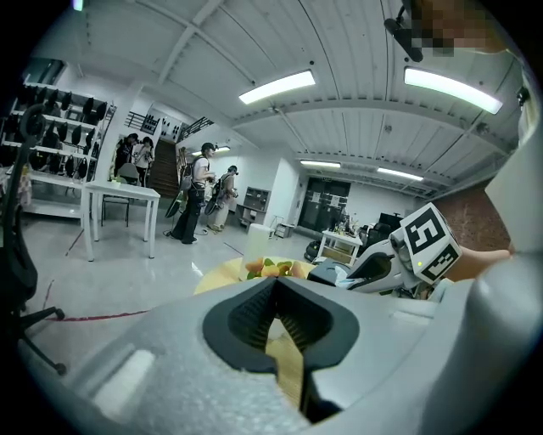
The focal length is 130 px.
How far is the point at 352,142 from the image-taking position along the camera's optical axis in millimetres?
2595

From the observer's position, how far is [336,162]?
3.15 meters

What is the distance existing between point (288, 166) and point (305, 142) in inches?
36.44

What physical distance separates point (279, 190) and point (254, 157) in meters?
1.48

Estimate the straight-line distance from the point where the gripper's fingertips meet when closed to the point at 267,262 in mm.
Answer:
126

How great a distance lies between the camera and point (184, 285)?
1.04 m

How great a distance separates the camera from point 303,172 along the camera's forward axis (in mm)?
4872

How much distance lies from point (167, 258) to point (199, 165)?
4.540 feet

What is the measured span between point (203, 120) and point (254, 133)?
10.765 ft

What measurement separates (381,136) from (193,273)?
396.0 centimetres

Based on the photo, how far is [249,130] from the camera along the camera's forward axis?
335.3 centimetres

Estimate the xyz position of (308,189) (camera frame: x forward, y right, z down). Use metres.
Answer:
(5.228, 1.495, -1.088)

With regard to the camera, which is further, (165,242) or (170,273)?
(165,242)

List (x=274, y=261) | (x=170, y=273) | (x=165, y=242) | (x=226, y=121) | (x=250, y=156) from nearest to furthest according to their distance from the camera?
1. (x=274, y=261)
2. (x=170, y=273)
3. (x=165, y=242)
4. (x=226, y=121)
5. (x=250, y=156)

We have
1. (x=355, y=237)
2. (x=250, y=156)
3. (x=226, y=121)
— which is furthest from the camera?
(x=250, y=156)

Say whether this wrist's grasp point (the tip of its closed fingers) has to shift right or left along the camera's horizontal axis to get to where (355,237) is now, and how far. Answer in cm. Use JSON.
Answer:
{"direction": "right", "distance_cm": 167.4}

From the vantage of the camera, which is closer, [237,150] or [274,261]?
[274,261]

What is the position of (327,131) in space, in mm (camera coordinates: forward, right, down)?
(2553, 1264, -1951)

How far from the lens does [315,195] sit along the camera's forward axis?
507.3 centimetres

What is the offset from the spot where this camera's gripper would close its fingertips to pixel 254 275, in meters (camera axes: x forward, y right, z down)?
(0.111, -0.042, 0.058)

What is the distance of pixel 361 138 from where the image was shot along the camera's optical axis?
7.654 ft

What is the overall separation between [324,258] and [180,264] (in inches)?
77.61

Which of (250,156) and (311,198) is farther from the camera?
(311,198)

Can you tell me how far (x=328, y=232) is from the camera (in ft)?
6.72

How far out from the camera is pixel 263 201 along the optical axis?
3.65 metres

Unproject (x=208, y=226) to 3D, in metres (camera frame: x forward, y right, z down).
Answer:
(3.014, -1.618, 0.290)

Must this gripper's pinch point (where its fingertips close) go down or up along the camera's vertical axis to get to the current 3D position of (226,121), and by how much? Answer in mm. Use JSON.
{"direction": "up", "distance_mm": 2510}
